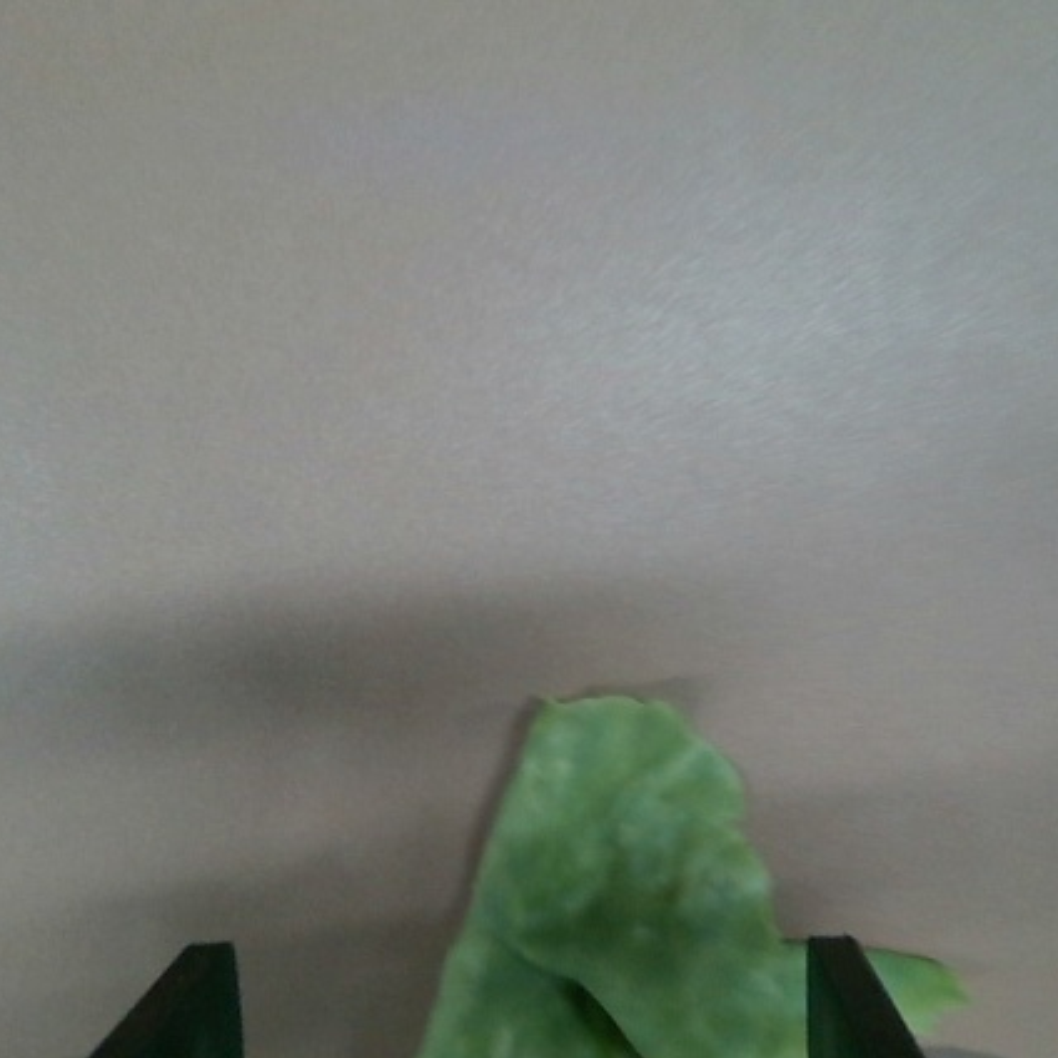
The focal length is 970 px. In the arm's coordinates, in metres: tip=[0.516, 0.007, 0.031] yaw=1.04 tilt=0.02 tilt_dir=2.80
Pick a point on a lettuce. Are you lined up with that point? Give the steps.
Lettuce: at (610, 976)
Going straight down, the gripper lands at: (536, 882)
Gap right in the picture ≈ 0.015 m
Gap up in the picture ≈ -0.020 m
Picture right, in the arm's axes = (cos(yaw), sin(yaw)) = (cos(1.04), sin(1.04)) = (0.506, 0.862)
Picture up, in the arm's axes = (-sin(yaw), cos(yaw)) = (-0.862, 0.506)
Move = gap right × picture right + gap up × picture up = 0.015 × (0.506, 0.862) + (-0.020) × (-0.862, 0.506) = (0.025, 0.003) m
New position = tip + move = (0.516, 0.007) + (0.025, 0.003) = (0.541, 0.010) m
Distance to move = √(0.025² + 0.003²) = 0.025 m
Lined up (within 0.02 m)? 0.025 ≥ 0.02, so no
